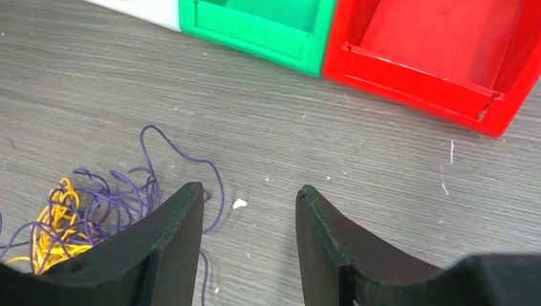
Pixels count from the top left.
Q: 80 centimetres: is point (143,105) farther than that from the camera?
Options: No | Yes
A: No
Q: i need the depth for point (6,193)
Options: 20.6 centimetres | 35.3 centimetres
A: 35.3 centimetres
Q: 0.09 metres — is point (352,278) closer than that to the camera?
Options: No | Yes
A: Yes
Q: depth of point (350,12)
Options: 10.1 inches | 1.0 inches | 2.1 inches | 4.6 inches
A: 10.1 inches
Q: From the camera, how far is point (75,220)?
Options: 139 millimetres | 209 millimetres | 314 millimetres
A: 314 millimetres
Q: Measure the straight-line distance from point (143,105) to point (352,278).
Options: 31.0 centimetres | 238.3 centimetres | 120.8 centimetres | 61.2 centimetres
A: 31.0 centimetres
